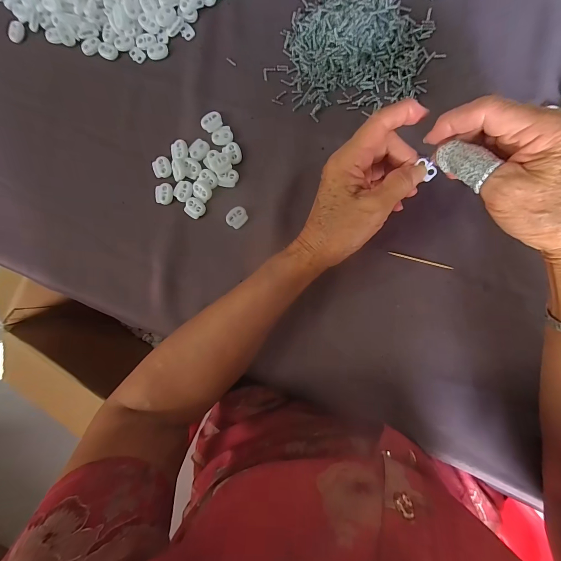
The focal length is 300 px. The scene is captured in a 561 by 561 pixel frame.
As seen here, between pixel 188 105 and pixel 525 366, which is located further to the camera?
pixel 188 105

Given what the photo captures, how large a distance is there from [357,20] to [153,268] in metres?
0.310

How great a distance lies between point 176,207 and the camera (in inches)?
12.59

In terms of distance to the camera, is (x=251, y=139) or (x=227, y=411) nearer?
(x=251, y=139)

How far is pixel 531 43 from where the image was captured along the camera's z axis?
0.280 meters

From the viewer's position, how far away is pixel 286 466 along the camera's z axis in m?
0.203

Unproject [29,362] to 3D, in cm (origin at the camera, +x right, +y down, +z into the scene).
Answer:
(-57.8, 18.9, 68.7)

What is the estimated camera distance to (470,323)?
283mm

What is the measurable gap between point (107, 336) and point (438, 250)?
3.098 feet

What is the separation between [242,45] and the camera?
31.4 cm

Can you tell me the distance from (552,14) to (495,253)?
0.756 feet

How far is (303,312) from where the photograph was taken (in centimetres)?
29.3

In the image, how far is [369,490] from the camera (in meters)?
0.192

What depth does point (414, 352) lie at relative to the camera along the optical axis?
0.292 m

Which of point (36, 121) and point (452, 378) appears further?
point (36, 121)

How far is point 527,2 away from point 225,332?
416mm

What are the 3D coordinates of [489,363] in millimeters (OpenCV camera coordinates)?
(195, 78, 280)

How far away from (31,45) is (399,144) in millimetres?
426

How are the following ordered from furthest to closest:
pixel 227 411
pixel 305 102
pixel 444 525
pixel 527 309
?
pixel 227 411
pixel 305 102
pixel 527 309
pixel 444 525

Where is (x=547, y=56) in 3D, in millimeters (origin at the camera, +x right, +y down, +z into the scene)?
(249, -208, 278)

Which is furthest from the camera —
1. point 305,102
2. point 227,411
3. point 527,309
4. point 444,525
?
point 227,411

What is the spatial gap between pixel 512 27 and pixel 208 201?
0.335 metres

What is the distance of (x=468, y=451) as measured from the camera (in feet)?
0.933
